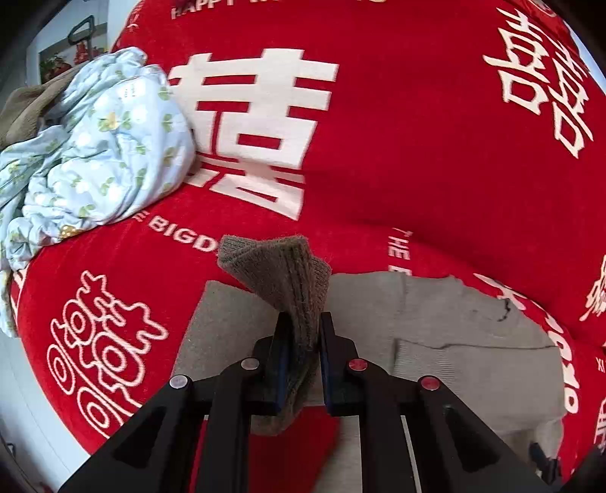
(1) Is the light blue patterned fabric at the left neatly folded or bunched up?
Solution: Bunched up
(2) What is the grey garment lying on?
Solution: The grey garment is lying on a red cloth with white designs.
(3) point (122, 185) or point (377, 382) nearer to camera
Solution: Comparing how far point (122, 185) and point (377, 382) are from the camera, the nearer is point (377, 382).
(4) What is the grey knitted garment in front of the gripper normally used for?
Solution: It is normally worn on the body as clothing.
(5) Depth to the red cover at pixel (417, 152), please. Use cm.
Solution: From where the picture was taken, the red cover at pixel (417, 152) is about 27cm away.
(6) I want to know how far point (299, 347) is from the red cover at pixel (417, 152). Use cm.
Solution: Taking depth into account, point (299, 347) and the red cover at pixel (417, 152) are 29cm apart.
